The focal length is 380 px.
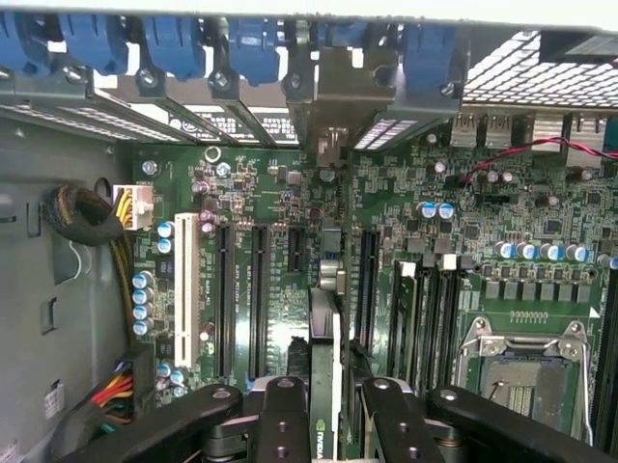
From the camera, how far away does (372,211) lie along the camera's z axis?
0.214 meters

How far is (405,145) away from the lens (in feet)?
0.687

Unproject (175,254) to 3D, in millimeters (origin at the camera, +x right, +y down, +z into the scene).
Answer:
(-72, 10, 206)

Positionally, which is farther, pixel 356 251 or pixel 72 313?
pixel 356 251

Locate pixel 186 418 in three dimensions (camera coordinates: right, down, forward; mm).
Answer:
(-28, 42, 87)

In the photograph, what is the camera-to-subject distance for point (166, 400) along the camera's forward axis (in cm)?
22.5

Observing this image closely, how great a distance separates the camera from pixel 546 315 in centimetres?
21.9

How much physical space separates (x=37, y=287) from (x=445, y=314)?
0.664ft

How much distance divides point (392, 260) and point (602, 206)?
0.121 m

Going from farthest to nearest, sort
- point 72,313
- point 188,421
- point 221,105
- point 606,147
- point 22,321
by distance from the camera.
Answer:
point 606,147
point 72,313
point 22,321
point 221,105
point 188,421

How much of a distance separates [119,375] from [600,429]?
10.91 inches

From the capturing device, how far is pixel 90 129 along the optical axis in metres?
0.161

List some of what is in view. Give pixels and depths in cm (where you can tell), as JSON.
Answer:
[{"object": "gpu", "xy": [324, 338]}, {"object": "green motherboard", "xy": [280, 193], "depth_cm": 21.4}]

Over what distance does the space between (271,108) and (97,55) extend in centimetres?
4.9

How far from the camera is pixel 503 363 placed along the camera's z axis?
22.1 centimetres

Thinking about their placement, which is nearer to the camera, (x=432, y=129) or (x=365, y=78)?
(x=365, y=78)

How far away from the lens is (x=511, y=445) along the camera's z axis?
8.0cm

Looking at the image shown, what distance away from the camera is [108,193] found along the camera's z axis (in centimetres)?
20.3
